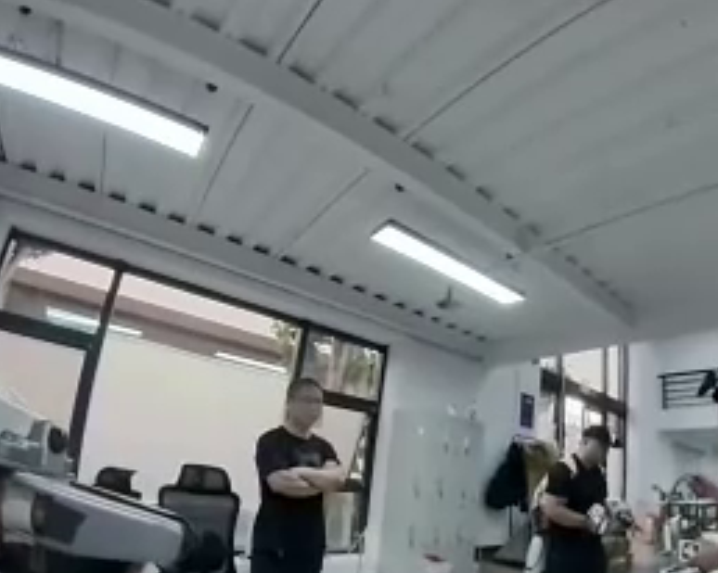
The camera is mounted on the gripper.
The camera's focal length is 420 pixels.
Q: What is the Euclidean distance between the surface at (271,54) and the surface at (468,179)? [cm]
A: 123.5
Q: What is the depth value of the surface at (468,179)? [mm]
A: 2454
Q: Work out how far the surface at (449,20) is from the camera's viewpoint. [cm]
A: 162.2
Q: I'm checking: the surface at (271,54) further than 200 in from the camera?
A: No.
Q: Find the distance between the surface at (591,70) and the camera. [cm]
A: 160.8
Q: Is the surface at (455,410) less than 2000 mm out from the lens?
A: No.
